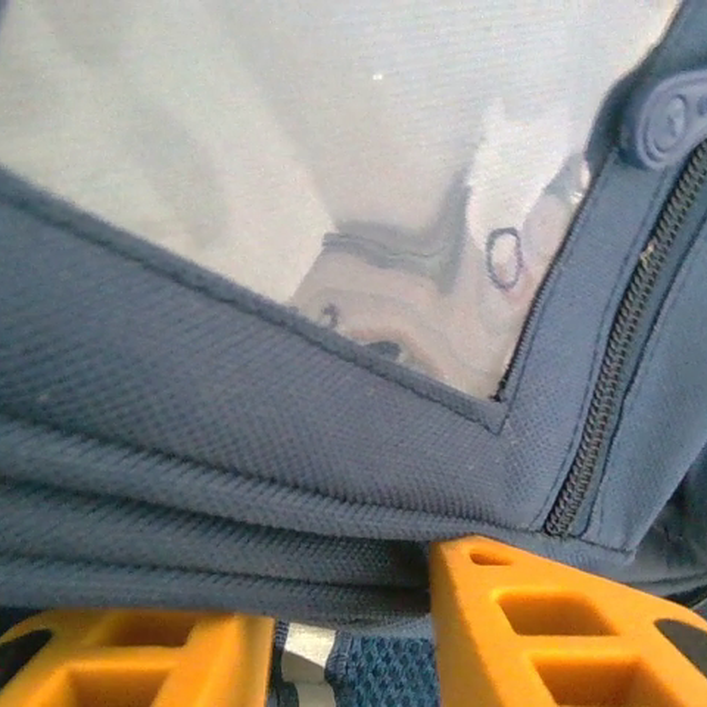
Pushing the backpack at (538, 345) rightward: does that bring it nearer the image centre? -> no
Moving the backpack at (538, 345) away from the photo's centre by pushing: which side is the pusher on, right or left? -> left
Is the statement 'the zipper at (609, 401) is to the left of the gripper, as the camera sees it' true or false? -> false
